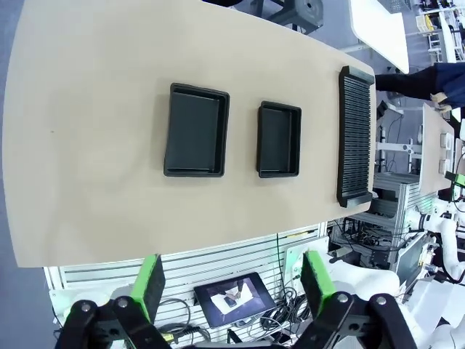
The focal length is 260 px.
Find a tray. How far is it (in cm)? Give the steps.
Position in the image: (196, 145)
Endpoints: (193, 176), (200, 88)
Apparent size = sqrt((200 - 193)^2 + (176 - 88)^2) = 88 px
Actual size: about 18.8 cm
Distance from the camera = focal length * actual size / apparent size = 260 * 18.8 / 88 = 55.5 cm
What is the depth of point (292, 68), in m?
0.689
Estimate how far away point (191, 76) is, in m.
0.544
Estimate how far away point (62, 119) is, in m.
0.419
